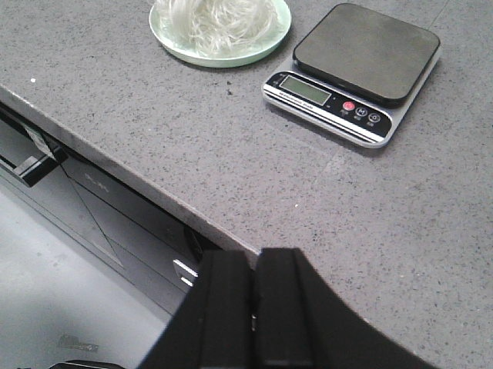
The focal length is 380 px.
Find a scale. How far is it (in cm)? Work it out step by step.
Location: (353, 77)
Opposite edges: (300, 42), (413, 99)
Size in the image = √((413 − 300)² + (99 − 42)²) = 127 px
True size ≈ 14.1 cm
Distance from the camera = focal length × true size / size in the image = 380 × 14.1 / 127 = 42.2 cm
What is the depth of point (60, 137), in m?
0.437
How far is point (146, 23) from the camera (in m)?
0.520
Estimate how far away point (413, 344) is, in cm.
29.0
